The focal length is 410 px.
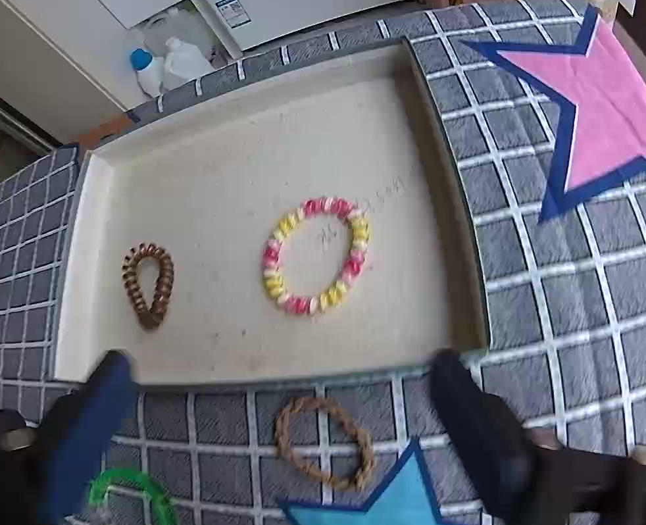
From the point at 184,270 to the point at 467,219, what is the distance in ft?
0.620

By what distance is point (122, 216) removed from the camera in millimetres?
315

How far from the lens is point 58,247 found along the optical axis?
1.110ft

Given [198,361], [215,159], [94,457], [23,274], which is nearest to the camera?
[94,457]

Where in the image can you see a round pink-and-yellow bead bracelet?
(316, 256)

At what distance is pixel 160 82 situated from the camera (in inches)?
39.56

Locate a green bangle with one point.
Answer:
[135,516]

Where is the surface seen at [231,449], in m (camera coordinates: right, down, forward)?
(-0.053, 0.115, 0.224)

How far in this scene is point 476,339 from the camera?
198mm

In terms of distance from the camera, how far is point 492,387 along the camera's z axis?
194mm

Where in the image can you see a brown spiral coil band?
(149, 286)

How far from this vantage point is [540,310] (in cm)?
19.8

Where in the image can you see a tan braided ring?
(324, 442)

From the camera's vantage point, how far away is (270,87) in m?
0.281

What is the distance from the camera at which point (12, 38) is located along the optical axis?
1.992ft

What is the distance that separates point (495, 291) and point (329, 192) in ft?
0.394

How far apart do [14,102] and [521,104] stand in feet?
3.742

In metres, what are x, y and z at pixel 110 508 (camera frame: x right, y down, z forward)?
(-0.152, 0.187, 0.231)

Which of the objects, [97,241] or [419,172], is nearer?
[419,172]

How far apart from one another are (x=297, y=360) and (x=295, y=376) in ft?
0.114

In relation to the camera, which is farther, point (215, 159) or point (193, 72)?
point (193, 72)
